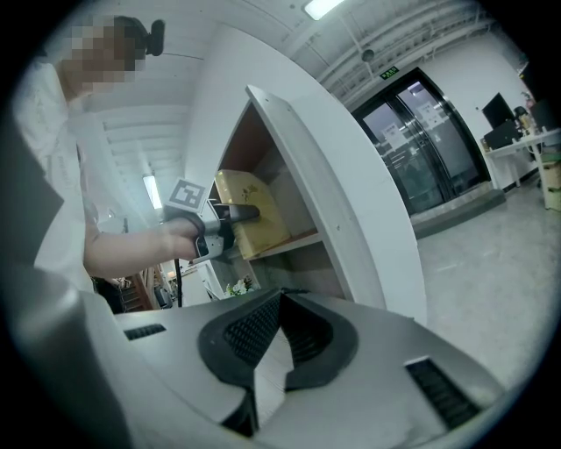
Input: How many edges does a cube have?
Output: Twelve edges.
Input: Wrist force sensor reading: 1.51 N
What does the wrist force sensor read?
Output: The wrist force sensor reads 1.51 N.
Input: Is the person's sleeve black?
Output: No, it's white.
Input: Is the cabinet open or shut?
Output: Open.
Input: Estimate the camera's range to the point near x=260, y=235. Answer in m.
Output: 0.321 m
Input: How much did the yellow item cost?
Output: Can't tell from the photo.
